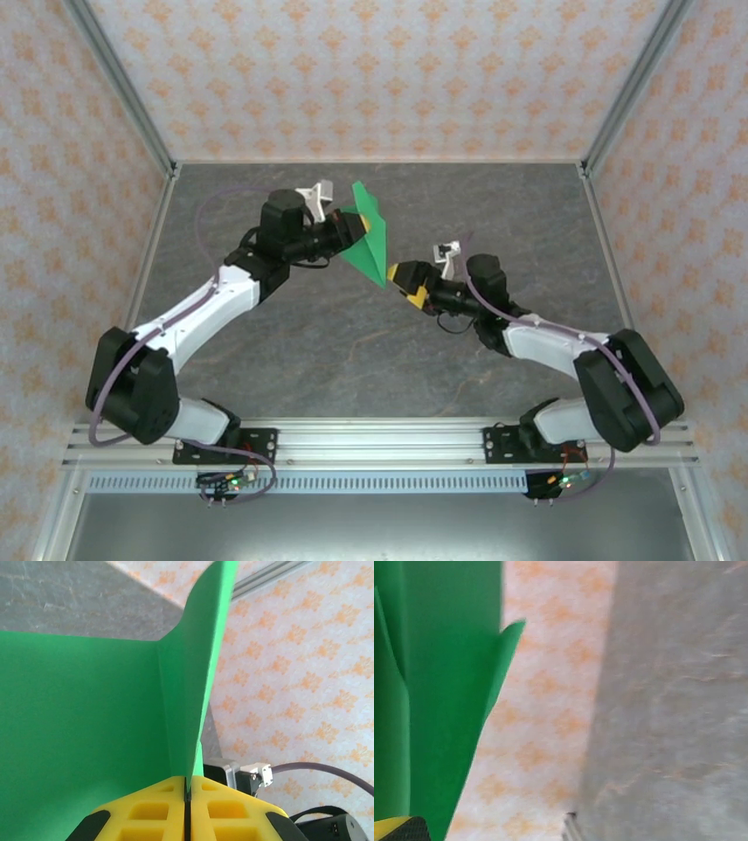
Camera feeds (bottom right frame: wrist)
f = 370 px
(1) How far away from the viewer does the surface at (573,829) sit? Round it.
Solution: 70 centimetres.
(2) Quick one: depth of the surface at (618,724)? Round it.
Solution: 55 centimetres.
(3) distance from camera to the surface at (661,670)? Round it.
Solution: 43 centimetres.
(4) Checking: how far is the surface at (661,670) from the surface at (695,764)? Round it.
Solution: 14 centimetres.
(5) Of the two, the surface at (698,600) and the surface at (623,662), which one is farther back?
Solution: The surface at (623,662).
(6) Estimate how far from the lens the surface at (695,764) is. Round it.
Solution: 34 centimetres.
(7) depth of the surface at (683,731)
Round it.
Solution: 36 centimetres.
